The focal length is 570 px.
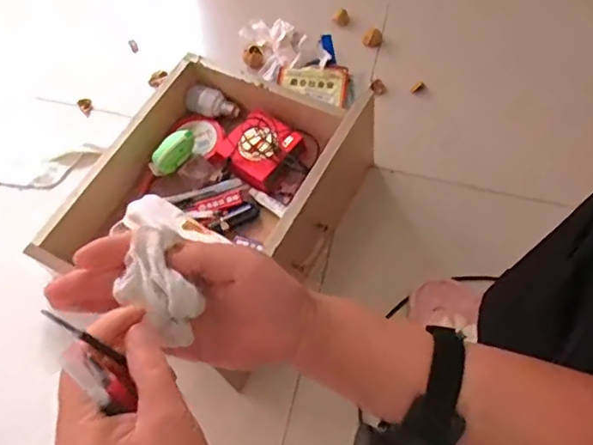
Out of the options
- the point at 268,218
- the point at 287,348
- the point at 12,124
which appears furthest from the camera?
the point at 12,124

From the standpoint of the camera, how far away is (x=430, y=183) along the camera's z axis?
0.84 metres

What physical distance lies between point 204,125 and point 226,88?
0.07 metres

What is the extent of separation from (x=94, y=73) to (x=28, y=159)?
0.582ft

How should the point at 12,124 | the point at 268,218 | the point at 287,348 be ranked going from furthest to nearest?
1. the point at 12,124
2. the point at 268,218
3. the point at 287,348

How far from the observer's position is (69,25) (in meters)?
1.02

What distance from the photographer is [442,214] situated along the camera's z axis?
846 mm

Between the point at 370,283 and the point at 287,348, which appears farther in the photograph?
the point at 370,283

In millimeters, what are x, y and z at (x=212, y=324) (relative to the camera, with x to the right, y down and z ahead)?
(-53, 64, 359)

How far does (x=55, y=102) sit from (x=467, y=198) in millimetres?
658

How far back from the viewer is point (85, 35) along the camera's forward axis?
0.98 meters

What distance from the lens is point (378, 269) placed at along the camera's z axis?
32.58 inches

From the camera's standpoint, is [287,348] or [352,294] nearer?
[287,348]

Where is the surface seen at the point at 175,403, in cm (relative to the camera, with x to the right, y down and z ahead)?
(-6.2, 9.3, 29.4)

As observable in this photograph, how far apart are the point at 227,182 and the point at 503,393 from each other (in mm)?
541

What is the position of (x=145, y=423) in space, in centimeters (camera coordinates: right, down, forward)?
(-7.4, 9.9, 28.2)

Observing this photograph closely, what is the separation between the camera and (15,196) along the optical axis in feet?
2.78

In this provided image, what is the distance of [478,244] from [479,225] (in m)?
0.03

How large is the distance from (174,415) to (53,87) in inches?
30.43

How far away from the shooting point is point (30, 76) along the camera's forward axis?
92.6 centimetres

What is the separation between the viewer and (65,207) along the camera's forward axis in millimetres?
755

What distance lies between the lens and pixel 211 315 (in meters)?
0.36

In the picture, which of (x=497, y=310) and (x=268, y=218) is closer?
(x=497, y=310)
